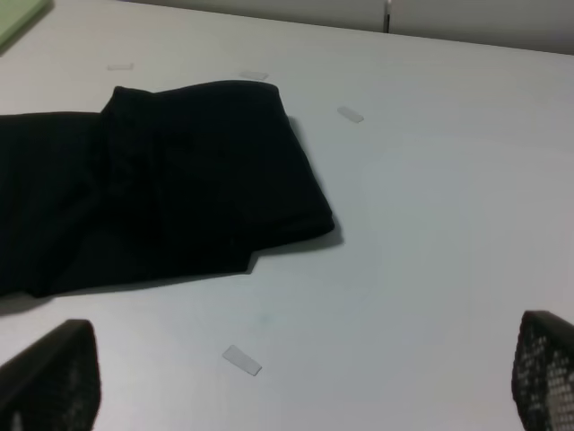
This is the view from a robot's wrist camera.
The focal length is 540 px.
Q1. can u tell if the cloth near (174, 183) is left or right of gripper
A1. left

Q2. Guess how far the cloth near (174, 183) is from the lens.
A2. 46.5 centimeters

